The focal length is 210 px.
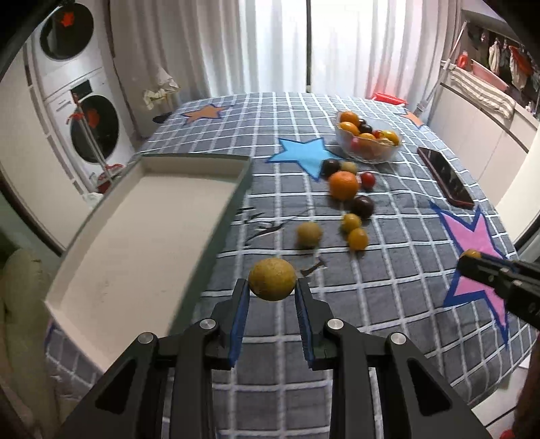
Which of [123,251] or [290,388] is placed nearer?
[290,388]

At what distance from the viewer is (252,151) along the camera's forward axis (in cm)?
32.9

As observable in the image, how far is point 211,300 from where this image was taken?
17.9 centimetres

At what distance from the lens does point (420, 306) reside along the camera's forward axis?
162 mm

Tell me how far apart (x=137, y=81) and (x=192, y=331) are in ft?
6.753

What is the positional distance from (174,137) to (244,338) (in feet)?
1.406

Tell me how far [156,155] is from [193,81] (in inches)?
58.58

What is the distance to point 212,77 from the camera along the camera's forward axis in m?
1.222

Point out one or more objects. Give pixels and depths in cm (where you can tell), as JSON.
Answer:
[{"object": "dark plum", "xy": [362, 206], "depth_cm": 22.4}, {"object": "phone", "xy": [444, 177], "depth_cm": 27.6}, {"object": "white tray", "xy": [142, 233], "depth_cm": 22.9}, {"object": "large orange", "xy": [343, 185], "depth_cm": 23.3}, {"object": "glass bowl", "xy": [369, 143]}, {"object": "dull yellow round fruit", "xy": [272, 279], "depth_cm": 11.0}]

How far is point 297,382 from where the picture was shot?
0.134 m

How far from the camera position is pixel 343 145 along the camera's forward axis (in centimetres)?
30.0

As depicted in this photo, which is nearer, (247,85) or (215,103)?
(215,103)

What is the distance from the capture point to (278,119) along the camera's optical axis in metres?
0.411

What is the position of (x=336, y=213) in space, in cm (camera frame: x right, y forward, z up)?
(7.6, 23.9, 2.1)

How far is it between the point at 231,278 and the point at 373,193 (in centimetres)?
21.3

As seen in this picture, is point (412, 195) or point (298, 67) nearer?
point (412, 195)

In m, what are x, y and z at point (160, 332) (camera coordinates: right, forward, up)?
(-0.103, 0.157, -0.094)

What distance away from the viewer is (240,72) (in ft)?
3.954
